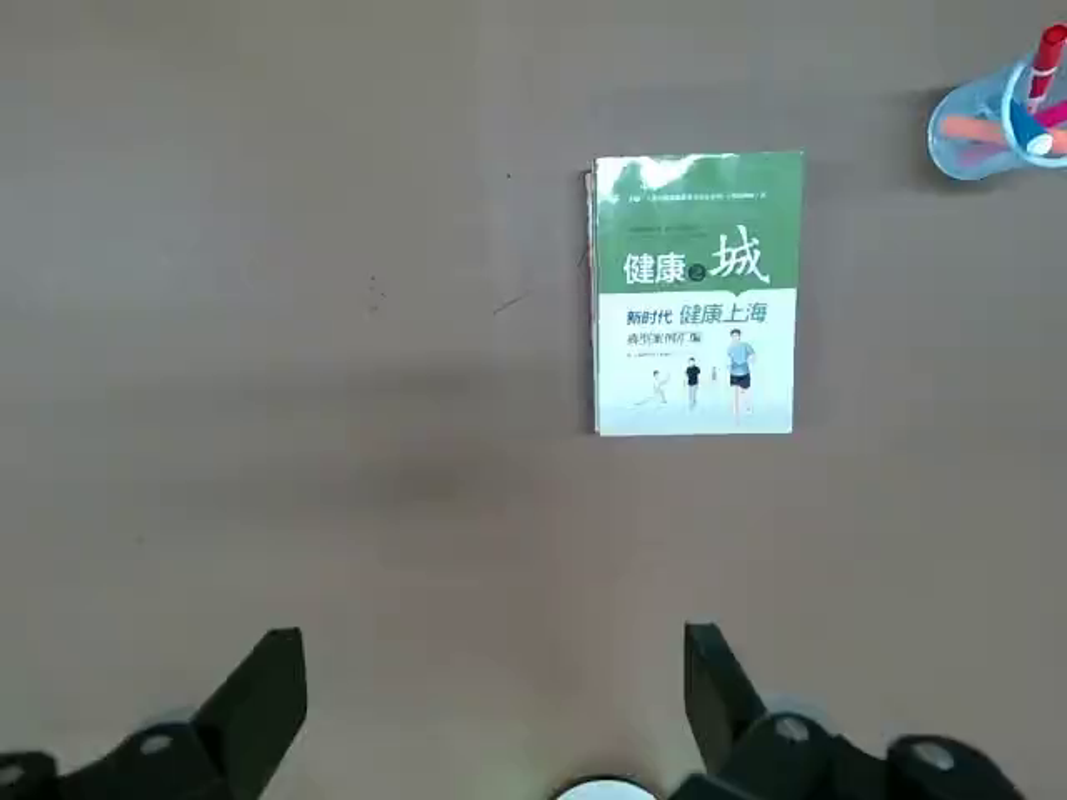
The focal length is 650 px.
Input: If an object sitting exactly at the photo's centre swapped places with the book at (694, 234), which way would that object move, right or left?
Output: Right
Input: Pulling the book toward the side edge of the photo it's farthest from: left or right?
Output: Left
